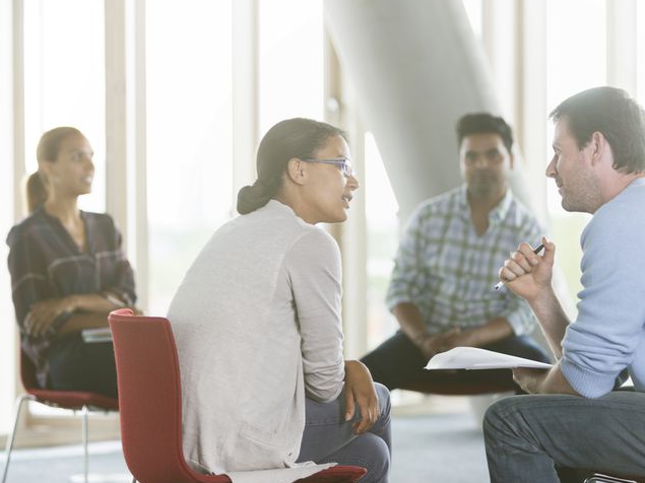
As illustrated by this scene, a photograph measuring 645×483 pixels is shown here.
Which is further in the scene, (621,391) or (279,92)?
(279,92)

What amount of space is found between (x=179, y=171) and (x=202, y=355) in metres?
6.39

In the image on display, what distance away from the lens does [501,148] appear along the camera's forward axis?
7525mm

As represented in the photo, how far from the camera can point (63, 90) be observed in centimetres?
956

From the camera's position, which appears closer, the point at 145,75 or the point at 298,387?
the point at 298,387

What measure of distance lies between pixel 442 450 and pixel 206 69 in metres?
2.76

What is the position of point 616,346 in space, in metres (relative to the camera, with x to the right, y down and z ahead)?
(0.61, 0.22, 3.60)

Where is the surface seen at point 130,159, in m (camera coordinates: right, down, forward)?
(-1.09, -0.46, 9.83)

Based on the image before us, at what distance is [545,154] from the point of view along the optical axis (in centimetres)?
1116

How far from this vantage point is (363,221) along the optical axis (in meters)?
10.8

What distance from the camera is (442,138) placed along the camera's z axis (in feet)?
27.4

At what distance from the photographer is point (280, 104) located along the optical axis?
10.5 m

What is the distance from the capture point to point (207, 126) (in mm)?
10223

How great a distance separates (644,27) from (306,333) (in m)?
7.41

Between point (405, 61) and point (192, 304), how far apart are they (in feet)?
15.0

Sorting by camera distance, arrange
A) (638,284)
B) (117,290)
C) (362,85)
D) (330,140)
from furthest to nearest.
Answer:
(362,85)
(117,290)
(330,140)
(638,284)

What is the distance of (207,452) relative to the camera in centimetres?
372

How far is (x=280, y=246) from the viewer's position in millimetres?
3819

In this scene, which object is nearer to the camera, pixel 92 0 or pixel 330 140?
pixel 330 140

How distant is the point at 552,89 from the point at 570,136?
7306 millimetres

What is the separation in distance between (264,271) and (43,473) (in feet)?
15.1

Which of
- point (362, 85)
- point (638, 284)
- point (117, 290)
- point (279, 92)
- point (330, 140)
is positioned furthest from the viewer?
point (279, 92)

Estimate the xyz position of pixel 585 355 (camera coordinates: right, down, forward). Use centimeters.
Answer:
(56, 24, 366)
